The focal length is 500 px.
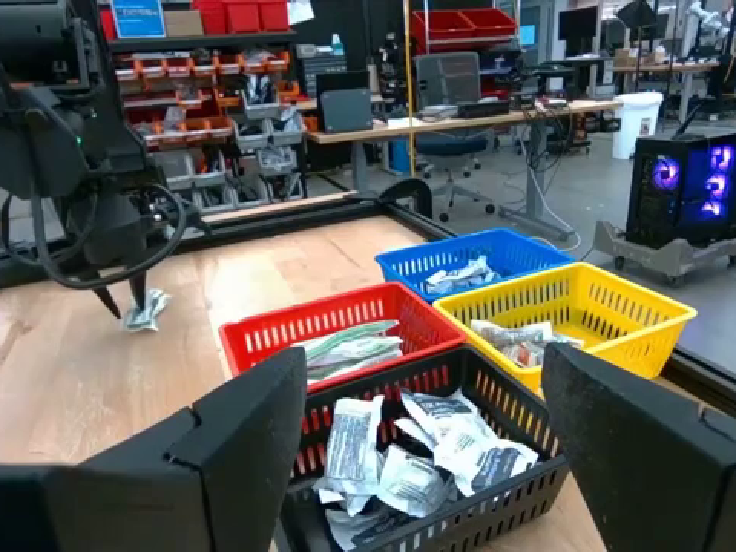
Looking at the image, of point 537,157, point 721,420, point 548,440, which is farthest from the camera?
point 537,157

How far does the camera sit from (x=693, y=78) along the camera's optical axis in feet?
15.22

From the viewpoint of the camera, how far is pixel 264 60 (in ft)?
7.22

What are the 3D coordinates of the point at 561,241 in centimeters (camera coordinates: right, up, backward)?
(108.2, 19.3, -276.2)

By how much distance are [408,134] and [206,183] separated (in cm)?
97.8

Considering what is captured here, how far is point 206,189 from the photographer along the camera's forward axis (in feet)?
7.57

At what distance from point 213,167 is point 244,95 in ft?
1.17

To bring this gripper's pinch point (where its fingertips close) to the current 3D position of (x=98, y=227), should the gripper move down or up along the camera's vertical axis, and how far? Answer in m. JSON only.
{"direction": "up", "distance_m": 0.059}

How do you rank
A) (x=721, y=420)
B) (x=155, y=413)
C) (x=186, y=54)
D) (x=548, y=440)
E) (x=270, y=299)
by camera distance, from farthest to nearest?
1. (x=186, y=54)
2. (x=270, y=299)
3. (x=155, y=413)
4. (x=548, y=440)
5. (x=721, y=420)

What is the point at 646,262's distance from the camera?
2266 mm

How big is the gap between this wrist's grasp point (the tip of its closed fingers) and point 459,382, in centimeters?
23.0

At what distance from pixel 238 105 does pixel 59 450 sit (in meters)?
2.12

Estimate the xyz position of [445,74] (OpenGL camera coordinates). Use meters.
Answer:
(0.536, 1.392, -3.439)

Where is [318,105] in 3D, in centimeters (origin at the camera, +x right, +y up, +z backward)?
(-23.4, 80.6, -235.6)

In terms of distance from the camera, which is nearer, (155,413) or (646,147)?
(155,413)

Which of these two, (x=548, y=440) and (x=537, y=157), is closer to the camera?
(x=548, y=440)

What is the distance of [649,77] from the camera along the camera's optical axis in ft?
15.02

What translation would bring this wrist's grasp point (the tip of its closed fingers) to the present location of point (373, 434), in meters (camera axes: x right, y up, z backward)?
(-0.009, -0.067, -0.162)

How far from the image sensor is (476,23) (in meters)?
4.96

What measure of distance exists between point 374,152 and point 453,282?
346.0 cm

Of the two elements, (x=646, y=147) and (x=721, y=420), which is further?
(x=646, y=147)

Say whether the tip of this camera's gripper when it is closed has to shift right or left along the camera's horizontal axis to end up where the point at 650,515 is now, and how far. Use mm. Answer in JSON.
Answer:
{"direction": "right", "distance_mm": 29}

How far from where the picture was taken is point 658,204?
7.306ft

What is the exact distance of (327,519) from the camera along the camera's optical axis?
265 millimetres

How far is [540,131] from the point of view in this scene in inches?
115.14

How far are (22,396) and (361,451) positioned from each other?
0.32 meters

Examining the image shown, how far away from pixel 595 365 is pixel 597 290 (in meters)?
0.35
